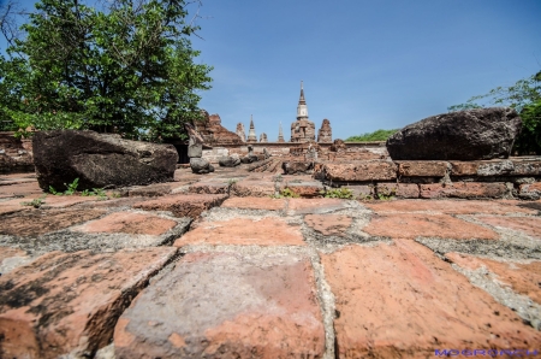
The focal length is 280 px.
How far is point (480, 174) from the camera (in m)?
0.738
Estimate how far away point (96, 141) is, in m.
0.810
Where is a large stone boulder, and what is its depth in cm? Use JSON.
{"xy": [99, 160], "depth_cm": 82.4}
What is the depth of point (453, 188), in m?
0.741
